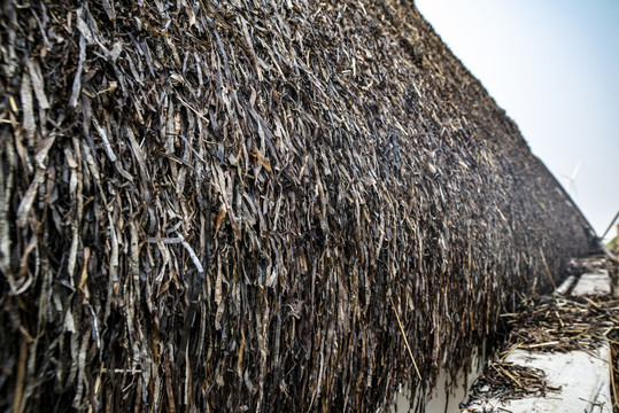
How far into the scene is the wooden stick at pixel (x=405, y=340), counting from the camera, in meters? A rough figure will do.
1.23 m

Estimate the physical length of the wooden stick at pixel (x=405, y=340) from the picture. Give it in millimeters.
200 mm

